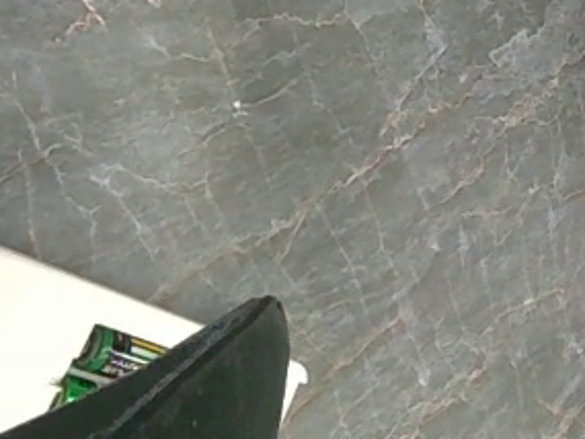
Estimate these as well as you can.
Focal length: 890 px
Pixel (413,372) vs pixel (33,386): how much deeper into the scene is the first?
(1) 9.2 cm
(2) 4.8 cm
1

How far is pixel (122,37) from where the picture was taken?
(1) 40.1 cm
(2) 20.3 cm
(3) 10.3 cm
(4) 5.2 cm
2

What's nearer the camera in this picture, pixel (421,425) or pixel (282,150)?
(1) pixel (421,425)
(2) pixel (282,150)
2

Could you work out the distance between pixel (122,37) and pixel (33,386)?
(1) 7.4 cm
(2) 0.7 cm
(3) 1.5 cm
(4) 3.4 cm
1

what depth is pixel (257,29) at
(1) 10.8 cm
(2) 2.5 cm
(3) 22.2 cm
(4) 5.2 cm
3

Taking 17 cm as the threshold, is pixel (276,140) beyond it from the camera?
(1) Yes
(2) No
1

how far between pixel (257,29) and pixel (421,425)
(1) 22.9 cm
(2) 8.0 cm
(3) 13.5 cm
3

